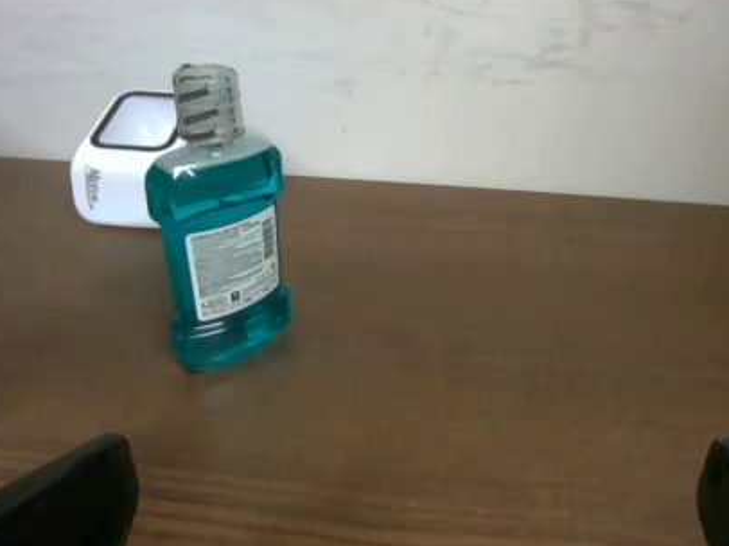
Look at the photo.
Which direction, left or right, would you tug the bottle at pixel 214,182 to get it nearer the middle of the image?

right

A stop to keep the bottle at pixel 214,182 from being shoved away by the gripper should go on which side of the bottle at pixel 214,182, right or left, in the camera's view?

left

